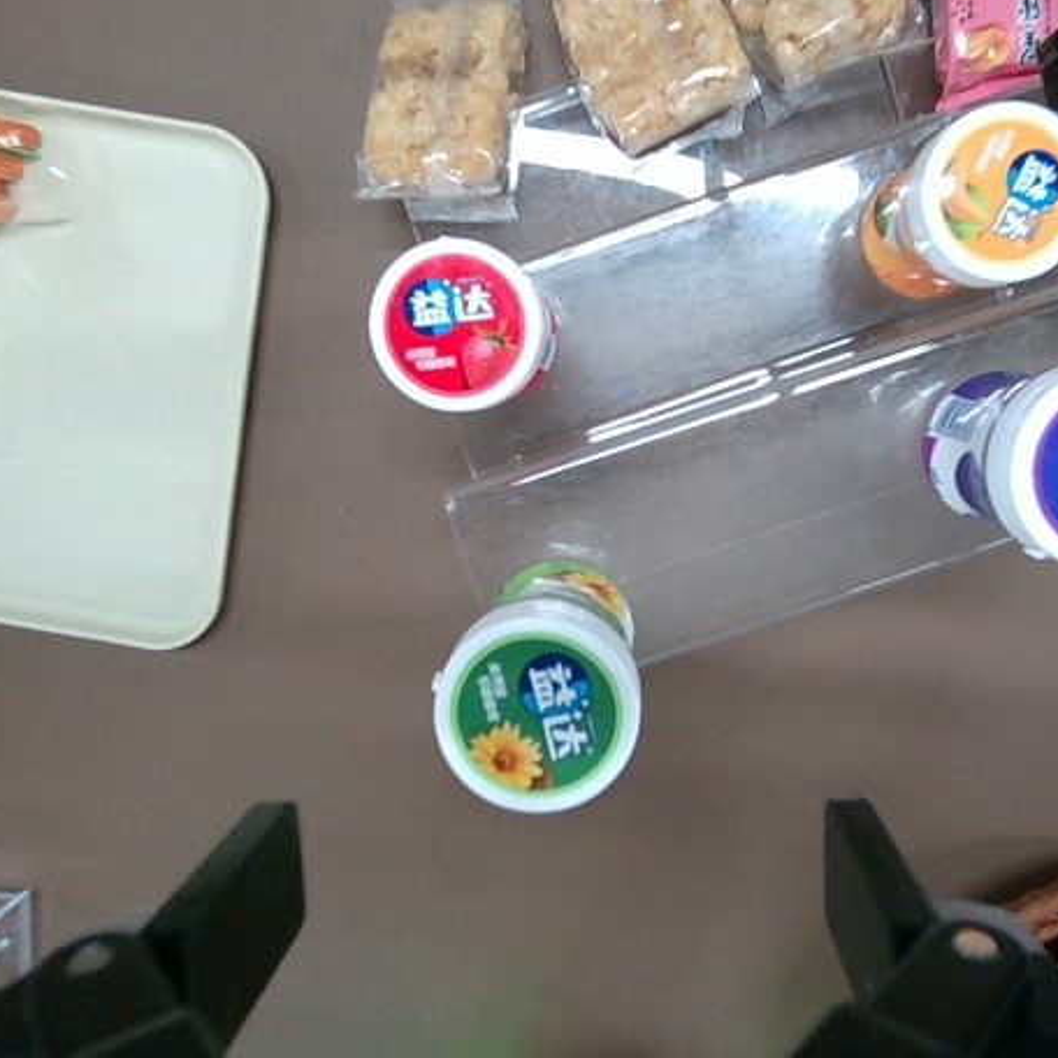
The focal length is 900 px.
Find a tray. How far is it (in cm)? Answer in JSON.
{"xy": [73, 518], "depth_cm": 46.6}
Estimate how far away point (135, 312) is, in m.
0.45
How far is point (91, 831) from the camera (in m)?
0.48
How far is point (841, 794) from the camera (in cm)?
47.9
